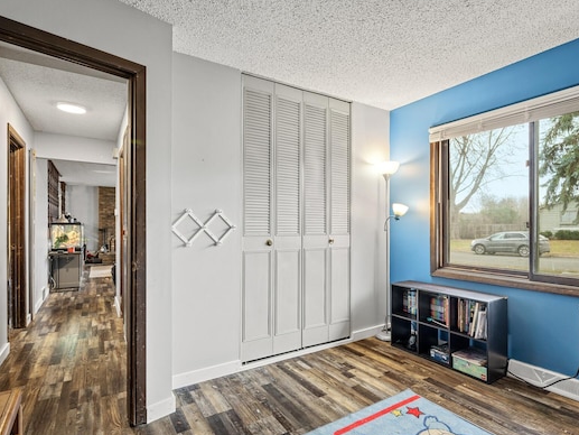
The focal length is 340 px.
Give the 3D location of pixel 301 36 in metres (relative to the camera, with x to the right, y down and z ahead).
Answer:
(0.09, -1.29, 2.41)

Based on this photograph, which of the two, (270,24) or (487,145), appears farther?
(487,145)

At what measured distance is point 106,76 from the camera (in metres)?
3.09

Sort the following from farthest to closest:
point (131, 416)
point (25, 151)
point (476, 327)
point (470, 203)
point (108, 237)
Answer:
point (108, 237) → point (25, 151) → point (470, 203) → point (476, 327) → point (131, 416)

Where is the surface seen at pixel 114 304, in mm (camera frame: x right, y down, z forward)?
(-2684, 1336, 5168)

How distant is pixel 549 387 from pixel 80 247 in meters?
7.14

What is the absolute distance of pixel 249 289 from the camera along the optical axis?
118 inches

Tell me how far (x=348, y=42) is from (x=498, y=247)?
2221mm

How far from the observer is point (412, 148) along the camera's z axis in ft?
12.1

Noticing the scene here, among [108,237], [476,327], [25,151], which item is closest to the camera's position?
[476,327]

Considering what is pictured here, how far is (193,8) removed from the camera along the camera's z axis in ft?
6.93

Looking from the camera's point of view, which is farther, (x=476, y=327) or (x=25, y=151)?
(x=25, y=151)

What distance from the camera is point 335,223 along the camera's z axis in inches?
139

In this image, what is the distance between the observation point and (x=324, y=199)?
3471 millimetres

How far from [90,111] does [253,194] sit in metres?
2.67

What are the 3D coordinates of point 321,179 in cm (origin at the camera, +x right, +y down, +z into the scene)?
(34, -39, 345)

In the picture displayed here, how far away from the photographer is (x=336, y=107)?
3.55 metres

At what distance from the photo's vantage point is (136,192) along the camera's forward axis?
2.11m

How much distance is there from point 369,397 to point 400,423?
35 centimetres

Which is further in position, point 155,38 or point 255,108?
point 255,108

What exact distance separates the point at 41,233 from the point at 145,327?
4.49m

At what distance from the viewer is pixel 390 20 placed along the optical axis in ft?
7.25

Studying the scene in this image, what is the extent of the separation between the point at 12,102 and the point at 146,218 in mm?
2907
